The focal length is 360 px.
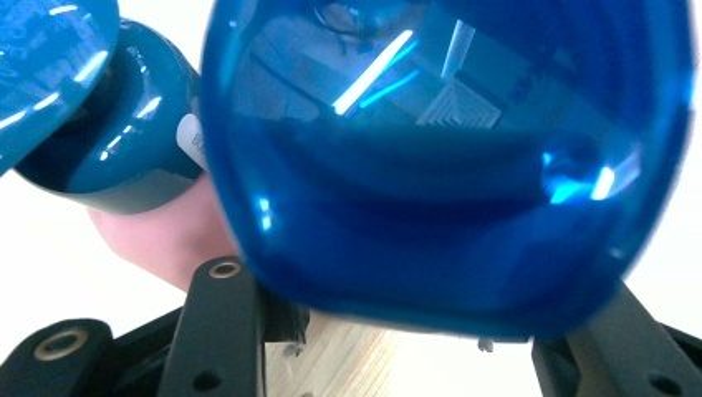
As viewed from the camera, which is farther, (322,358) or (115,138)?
(322,358)

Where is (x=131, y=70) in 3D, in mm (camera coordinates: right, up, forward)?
(-43, 25, 69)

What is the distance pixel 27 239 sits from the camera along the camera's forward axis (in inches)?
7.67

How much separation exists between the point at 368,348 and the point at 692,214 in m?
0.18

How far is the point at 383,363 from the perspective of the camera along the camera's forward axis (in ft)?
0.56

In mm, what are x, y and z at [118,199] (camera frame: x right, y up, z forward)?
(-48, 0, 73)

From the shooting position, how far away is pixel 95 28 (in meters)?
0.06

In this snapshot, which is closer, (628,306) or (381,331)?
(628,306)

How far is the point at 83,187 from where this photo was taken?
67 mm

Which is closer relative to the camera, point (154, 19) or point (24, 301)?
point (24, 301)

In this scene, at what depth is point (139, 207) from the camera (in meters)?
0.08

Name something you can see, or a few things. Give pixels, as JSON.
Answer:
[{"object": "blue container", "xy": [446, 166]}]

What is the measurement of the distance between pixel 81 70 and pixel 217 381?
5.5 cm

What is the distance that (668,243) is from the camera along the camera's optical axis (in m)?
0.18

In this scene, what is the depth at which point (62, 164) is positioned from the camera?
0.216ft

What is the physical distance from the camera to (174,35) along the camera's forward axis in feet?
0.74

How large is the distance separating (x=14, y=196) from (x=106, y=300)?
0.09 m

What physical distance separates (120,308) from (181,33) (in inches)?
6.57
